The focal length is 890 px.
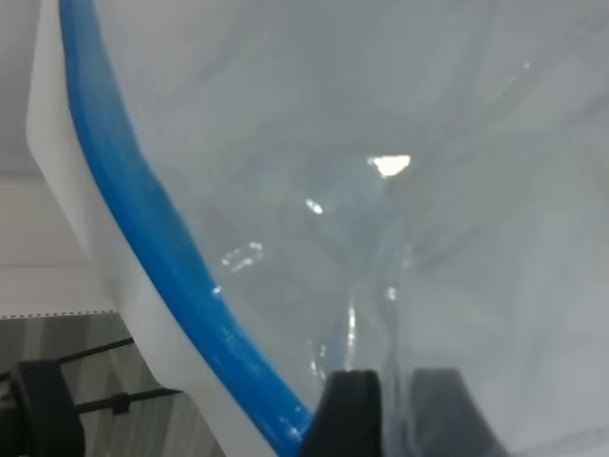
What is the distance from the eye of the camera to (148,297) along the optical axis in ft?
1.972

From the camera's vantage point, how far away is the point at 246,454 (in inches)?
18.63

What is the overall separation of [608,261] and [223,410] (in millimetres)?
277

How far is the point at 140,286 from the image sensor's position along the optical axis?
612 mm

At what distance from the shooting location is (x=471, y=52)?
331mm

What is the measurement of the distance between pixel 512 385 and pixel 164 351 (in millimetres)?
322

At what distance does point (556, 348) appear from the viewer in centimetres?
28.9

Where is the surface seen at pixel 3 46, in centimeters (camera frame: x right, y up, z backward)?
(-27.8, 16.9, -84.8)

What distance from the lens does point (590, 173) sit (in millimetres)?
289

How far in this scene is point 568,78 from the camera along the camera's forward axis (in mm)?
297

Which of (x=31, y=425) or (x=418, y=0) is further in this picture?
(x=31, y=425)

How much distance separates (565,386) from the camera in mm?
286

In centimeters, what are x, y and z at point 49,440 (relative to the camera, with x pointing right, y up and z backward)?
(-16.6, -13.8, -60.3)

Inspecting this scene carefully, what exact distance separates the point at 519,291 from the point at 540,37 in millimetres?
89

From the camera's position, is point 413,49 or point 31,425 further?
point 31,425

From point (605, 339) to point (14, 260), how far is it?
81.4 cm
